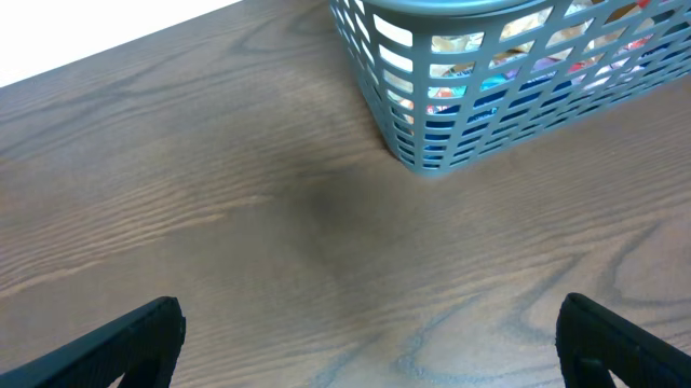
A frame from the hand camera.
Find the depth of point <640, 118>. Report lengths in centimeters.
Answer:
40.0 centimeters or so.
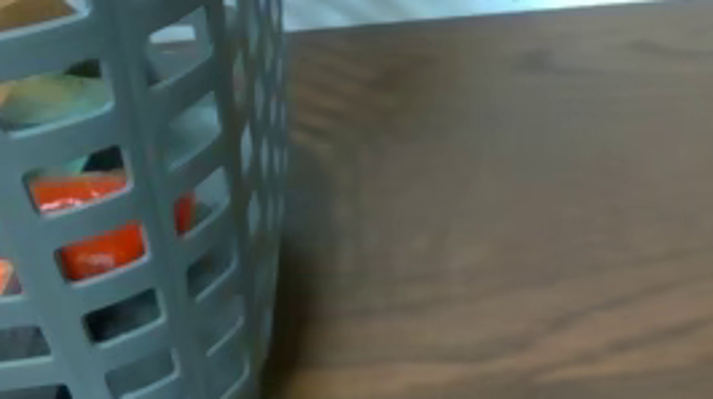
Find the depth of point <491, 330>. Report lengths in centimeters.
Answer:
35.0 centimeters or so.
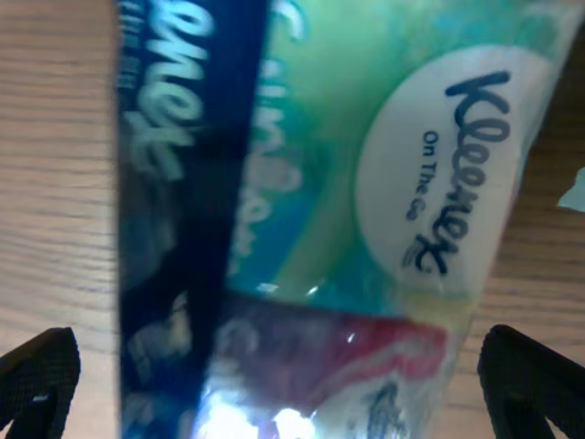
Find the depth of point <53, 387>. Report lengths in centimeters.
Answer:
8.6 centimeters or so.
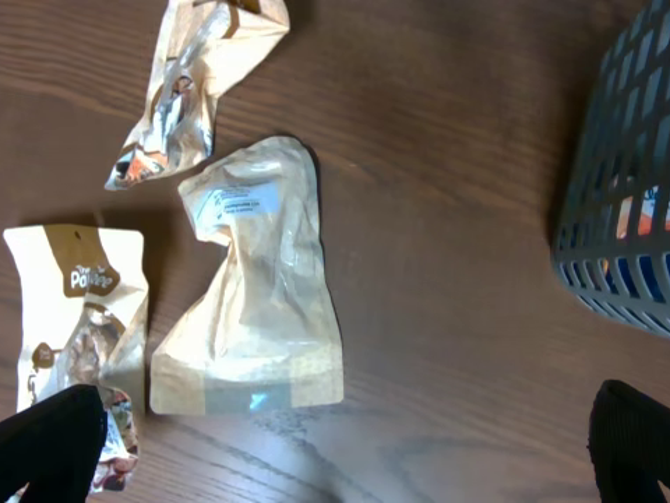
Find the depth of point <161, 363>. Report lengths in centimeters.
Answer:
33.3 centimeters or so.
